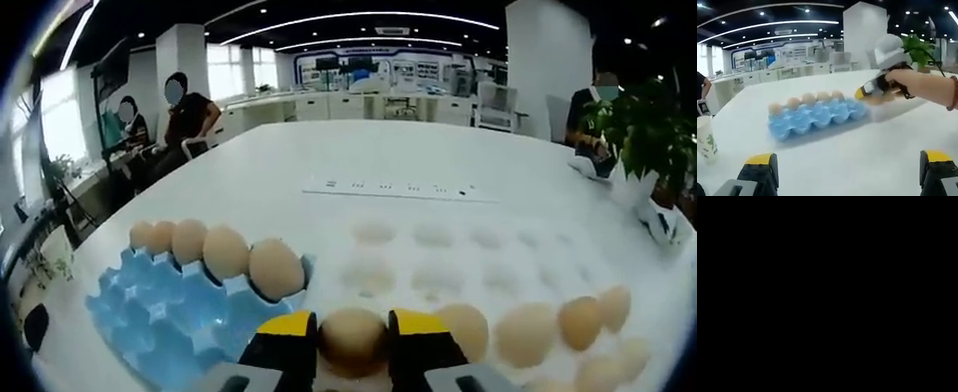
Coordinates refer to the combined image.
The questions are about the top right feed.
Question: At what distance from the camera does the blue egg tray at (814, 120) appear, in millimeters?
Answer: 269

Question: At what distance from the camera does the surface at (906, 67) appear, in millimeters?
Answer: 240

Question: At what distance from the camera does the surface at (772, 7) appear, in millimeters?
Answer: 3240

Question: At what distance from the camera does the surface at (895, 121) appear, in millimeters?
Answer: 290

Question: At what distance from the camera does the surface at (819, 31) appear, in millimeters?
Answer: 5588

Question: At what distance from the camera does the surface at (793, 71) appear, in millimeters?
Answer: 2886

